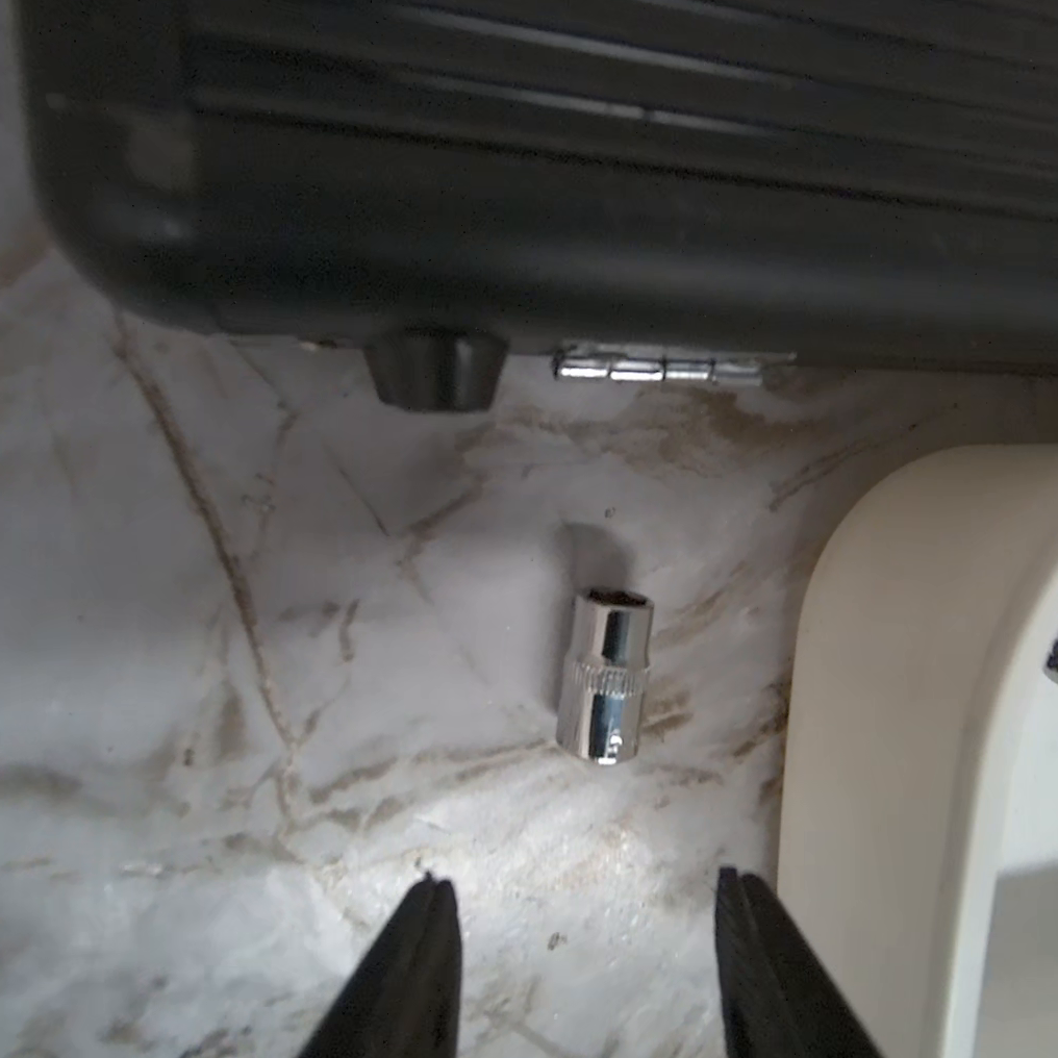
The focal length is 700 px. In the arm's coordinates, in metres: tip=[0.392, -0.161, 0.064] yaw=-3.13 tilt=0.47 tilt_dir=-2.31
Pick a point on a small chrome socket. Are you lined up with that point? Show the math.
Small chrome socket: pixel (605, 677)
Where the gripper would land: (510, 745)
Error right in the image ~ 0.015 m
Error up in the image ~ 0.017 m
Image right, in the arm's axes = (cos(yaw), sin(yaw)) = (cos(-3.13), sin(-3.13)) = (-1.000, -0.012)
Image up, in the arm's axes = (-sin(yaw), cos(yaw)) = (0.012, -1.000)
Move = error right * image right + error up * image up = 0.015 * (-1.000, -0.012) + 0.017 * (0.012, -1.000) = (-0.015, -0.017) m
Target = tip + move = (0.392, -0.161) + (-0.015, -0.017) = (0.377, -0.178) m
Length of the move = sqrt((-0.015)**2 + (-0.017)**2) = 0.023 m
Lined up (within 0.02 m)? 0.023 >= 0.02, so no
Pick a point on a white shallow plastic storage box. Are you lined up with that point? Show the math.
White shallow plastic storage box: pixel (882, 677)
Where the gripper would land: (510, 745)
Error right in the image ~ 0.054 m
Error up in the image ~ 0.021 m
Image right, in the arm's axes = (cos(yaw), sin(yaw)) = (cos(-3.13), sin(-3.13)) = (-1.000, -0.012)
Image up, in the arm's axes = (-sin(yaw), cos(yaw)) = (0.012, -1.000)
Move = error right * image right + error up * image up = 0.054 * (-1.000, -0.012) + 0.021 * (0.012, -1.000) = (-0.054, -0.022) m
Target = tip + move = (0.392, -0.161) + (-0.054, -0.022) = (0.338, -0.183) m
Length of the move = sqrt((-0.054)**2 + (-0.022)**2) = 0.058 m
Lined up (within 0.02 m)? 0.058 >= 0.02, so no
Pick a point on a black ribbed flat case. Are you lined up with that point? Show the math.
Black ribbed flat case: pixel (795, 137)
Where the gripper would land: (510, 745)
Error right in the image ~ 0.018 m
Error up in the image ~ 0.090 m
Image right, in the arm's axes = (cos(yaw), sin(yaw)) = (cos(-3.13), sin(-3.13)) = (-1.000, -0.012)
Image up, in the arm's axes = (-sin(yaw), cos(yaw)) = (0.012, -1.000)
Move = error right * image right + error up * image up = 0.018 * (-1.000, -0.012) + 0.090 * (0.012, -1.000) = (-0.017, -0.090) m
Target = tip + move = (0.392, -0.161) + (-0.017, -0.090) = (0.375, -0.251) m
Length of the move = sqrt((-0.017)**2 + (-0.090)**2) = 0.092 m
Lined up (within 0.02 m)? 0.092 >= 0.02, so no
